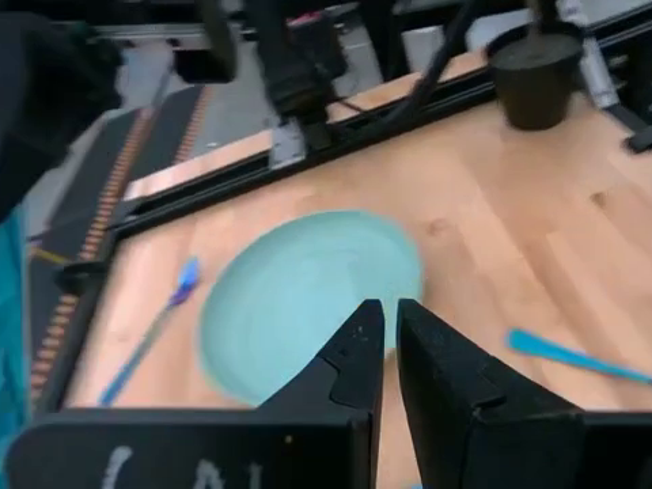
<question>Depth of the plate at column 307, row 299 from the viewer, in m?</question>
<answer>~0.489m</answer>
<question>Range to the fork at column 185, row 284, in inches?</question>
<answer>~22.8in</answer>
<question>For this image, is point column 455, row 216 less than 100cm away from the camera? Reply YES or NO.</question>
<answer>YES</answer>
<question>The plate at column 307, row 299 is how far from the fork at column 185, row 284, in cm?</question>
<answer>~18.6cm</answer>
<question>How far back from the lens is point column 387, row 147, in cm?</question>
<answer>~64.6cm</answer>
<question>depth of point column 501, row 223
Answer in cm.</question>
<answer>~46.9cm</answer>
